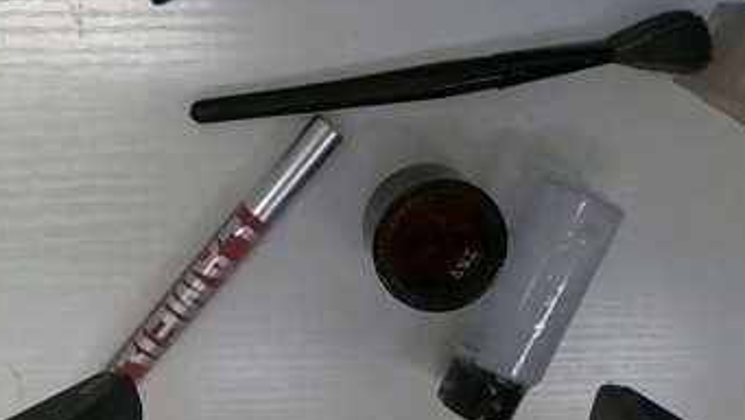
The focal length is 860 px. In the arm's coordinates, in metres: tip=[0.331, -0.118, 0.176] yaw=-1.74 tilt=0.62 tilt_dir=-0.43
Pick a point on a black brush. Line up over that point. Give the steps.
Black brush: pixel (438, 75)
Going straight down, the gripper lands at: (298, 218)
Error right in the picture ≈ 0.047 m
Error up in the picture ≈ 0.050 m
Picture right, in the arm's axes = (cos(yaw), sin(yaw)) = (cos(-1.74), sin(-1.74)) = (-0.168, -0.986)
Picture up, in the arm's axes = (-sin(yaw), cos(yaw)) = (0.986, -0.168)
Move = error right * picture right + error up * picture up = 0.047 * (-0.168, -0.986) + 0.050 * (0.986, -0.168) = (0.041, -0.055) m
New position = tip + move = (0.331, -0.118) + (0.041, -0.055) = (0.372, -0.173) m
Distance to move = sqrt(0.041^2 + (-0.055)^2) = 0.069 m
Already lined up (within 0.02 m)? 0.069 >= 0.02, so no
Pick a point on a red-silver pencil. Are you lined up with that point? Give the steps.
Red-silver pencil: pixel (226, 250)
Going straight down, the gripper lands at: (298, 218)
Error right in the picture ≈ -0.025 m
Error up in the picture ≈ -0.007 m
Picture right, in the arm's axes = (cos(yaw), sin(yaw)) = (cos(-1.74), sin(-1.74)) = (-0.168, -0.986)
Picture up, in the arm's axes = (-sin(yaw), cos(yaw)) = (0.986, -0.168)
Move = error right * picture right + error up * picture up = -0.025 * (-0.168, -0.986) + (-0.007) * (0.986, -0.168) = (-0.003, 0.026) m
New position = tip + move = (0.331, -0.118) + (-0.003, 0.026) = (0.328, -0.092) m
Distance to move = sqrt((-0.003)^2 + 0.026^2) = 0.026 m
Lined up (within 0.02 m)? 0.026 >= 0.02, so no
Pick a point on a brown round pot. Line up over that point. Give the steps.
Brown round pot: pixel (438, 235)
Going straight down, the gripper lands at: (298, 218)
Error right in the picture ≈ 0.044 m
Error up in the picture ≈ -0.001 m
Picture right, in the arm's axes = (cos(yaw), sin(yaw)) = (cos(-1.74), sin(-1.74)) = (-0.168, -0.986)
Picture up, in the arm's axes = (-sin(yaw), cos(yaw)) = (0.986, -0.168)
Move = error right * picture right + error up * picture up = 0.044 * (-0.168, -0.986) + (-0.001) * (0.986, -0.168) = (-0.008, -0.043) m
New position = tip + move = (0.331, -0.118) + (-0.008, -0.043) = (0.323, -0.161) m
Distance to move = sqrt((-0.008)^2 + (-0.043)^2) = 0.044 m
Already lined up (within 0.02 m)? 0.044 >= 0.02, so no
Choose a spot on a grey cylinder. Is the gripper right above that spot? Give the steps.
Grey cylinder: pixel (531, 305)
Going straight down, the gripper lands at: (298, 218)
Error right in the picture ≈ 0.078 m
Error up in the picture ≈ -0.026 m
Picture right, in the arm's axes = (cos(yaw), sin(yaw)) = (cos(-1.74), sin(-1.74)) = (-0.168, -0.986)
Picture up, in the arm's axes = (-sin(yaw), cos(yaw)) = (0.986, -0.168)
Move = error right * picture right + error up * picture up = 0.078 * (-0.168, -0.986) + (-0.026) * (0.986, -0.168) = (-0.039, -0.073) m
New position = tip + move = (0.331, -0.118) + (-0.039, -0.073) = (0.292, -0.191) m
Distance to move = sqrt((-0.039)^2 + (-0.073)^2) = 0.083 m
Lined up (within 0.02 m)? 0.083 >= 0.02, so no
